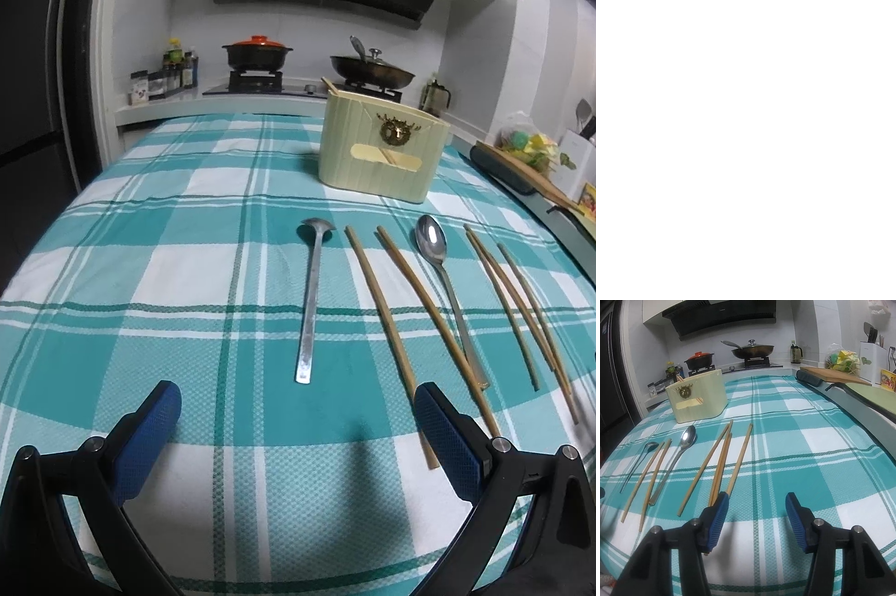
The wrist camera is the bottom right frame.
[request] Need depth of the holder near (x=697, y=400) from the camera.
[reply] 35.5 centimetres.
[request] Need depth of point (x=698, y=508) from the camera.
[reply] 16.4 centimetres.
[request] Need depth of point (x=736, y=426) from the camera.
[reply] 32.0 centimetres.
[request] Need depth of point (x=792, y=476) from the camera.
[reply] 18.3 centimetres.
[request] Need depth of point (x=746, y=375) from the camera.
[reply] 74.4 centimetres.
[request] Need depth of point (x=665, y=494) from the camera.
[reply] 19.0 centimetres.
